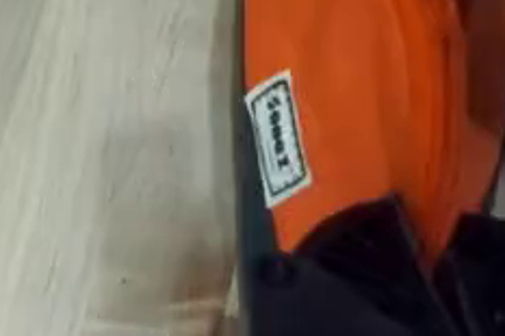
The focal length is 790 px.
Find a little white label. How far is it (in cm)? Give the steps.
Pixel: (269, 98)
Edge pixels: (266, 80), (289, 197)
Span in the image = √((289 - 266)² + (197 - 80)²) = 119 px
Real span ≈ 3.5 cm
Depth = focal length × real span / span in the image = 790 × 3.5 / 119 = 23.2 cm
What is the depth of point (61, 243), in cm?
27.4
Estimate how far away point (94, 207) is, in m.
0.278
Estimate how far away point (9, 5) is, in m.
0.303
